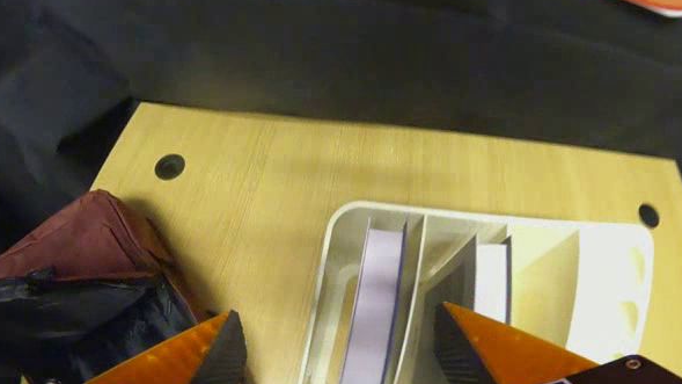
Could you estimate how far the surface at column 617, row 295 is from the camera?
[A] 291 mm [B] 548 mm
[A]
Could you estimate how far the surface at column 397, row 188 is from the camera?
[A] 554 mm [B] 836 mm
[A]
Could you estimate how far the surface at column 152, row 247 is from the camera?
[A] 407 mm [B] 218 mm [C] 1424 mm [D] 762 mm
[A]
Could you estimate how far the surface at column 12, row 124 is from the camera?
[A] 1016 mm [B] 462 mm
[B]
